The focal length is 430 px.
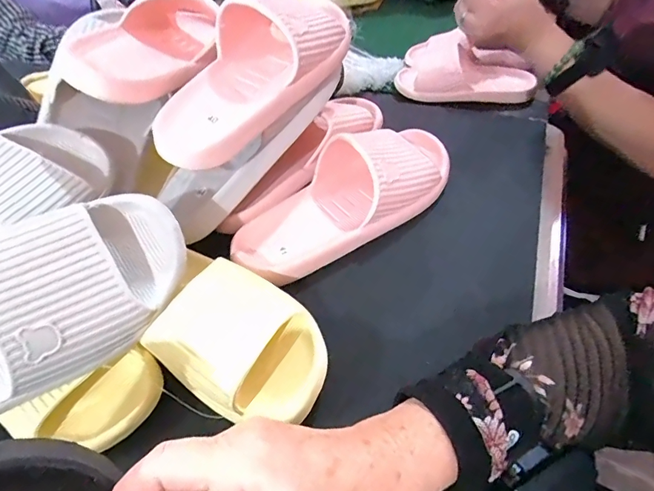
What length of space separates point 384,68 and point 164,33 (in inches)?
19.32

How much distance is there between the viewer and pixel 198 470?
183 millimetres

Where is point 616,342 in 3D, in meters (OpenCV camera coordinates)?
(0.181, 0.060, 0.268)

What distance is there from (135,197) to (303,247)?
0.512ft

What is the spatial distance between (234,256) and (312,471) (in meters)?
0.244

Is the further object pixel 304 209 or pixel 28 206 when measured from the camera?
pixel 304 209

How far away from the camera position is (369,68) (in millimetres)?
869

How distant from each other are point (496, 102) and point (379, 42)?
585mm

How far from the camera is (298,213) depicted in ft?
1.451

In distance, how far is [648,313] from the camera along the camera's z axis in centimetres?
27.0

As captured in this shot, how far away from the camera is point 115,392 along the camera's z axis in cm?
33.1

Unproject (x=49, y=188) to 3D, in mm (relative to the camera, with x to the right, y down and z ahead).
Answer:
(-225, -46, 347)

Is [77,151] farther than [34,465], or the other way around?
[77,151]

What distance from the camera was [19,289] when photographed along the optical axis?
0.860ft

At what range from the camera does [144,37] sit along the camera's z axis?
1.658 ft

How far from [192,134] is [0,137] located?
6.16 inches

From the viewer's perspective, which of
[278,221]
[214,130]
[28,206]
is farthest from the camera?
[278,221]

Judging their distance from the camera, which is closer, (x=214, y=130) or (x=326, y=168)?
(x=214, y=130)

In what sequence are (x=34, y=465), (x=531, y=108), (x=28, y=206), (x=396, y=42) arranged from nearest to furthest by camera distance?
(x=34, y=465) < (x=28, y=206) < (x=531, y=108) < (x=396, y=42)

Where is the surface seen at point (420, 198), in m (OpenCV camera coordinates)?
(0.094, -0.047, 0.428)

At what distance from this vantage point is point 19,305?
0.260 metres

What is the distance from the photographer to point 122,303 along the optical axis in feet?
0.968

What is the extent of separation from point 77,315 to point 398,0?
1131 millimetres
